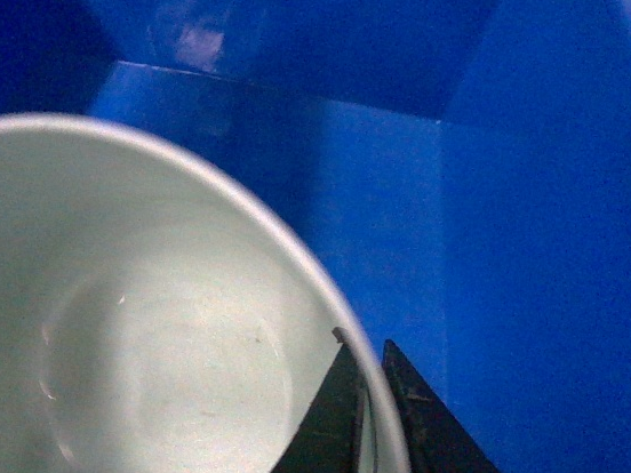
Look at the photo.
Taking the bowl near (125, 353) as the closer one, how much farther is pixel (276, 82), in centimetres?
Around 25.1cm, I think.
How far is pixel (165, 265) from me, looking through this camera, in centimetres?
11.6cm.
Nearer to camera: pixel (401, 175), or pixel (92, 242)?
Pixel (92, 242), by the look of it.
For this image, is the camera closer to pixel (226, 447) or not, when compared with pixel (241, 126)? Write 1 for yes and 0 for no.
1
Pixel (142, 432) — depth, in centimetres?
Somewhere near 11.5cm.
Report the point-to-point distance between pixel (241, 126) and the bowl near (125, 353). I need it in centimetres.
Roughly 26.6cm in a straight line.
